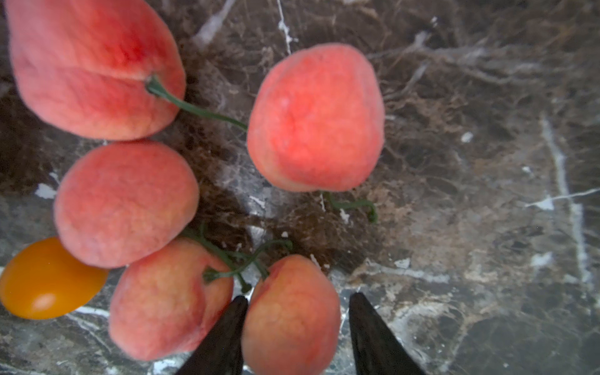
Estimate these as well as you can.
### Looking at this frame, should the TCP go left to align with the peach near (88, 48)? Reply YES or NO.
YES.

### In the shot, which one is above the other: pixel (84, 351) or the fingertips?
The fingertips.

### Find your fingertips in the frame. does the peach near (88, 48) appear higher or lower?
Higher.

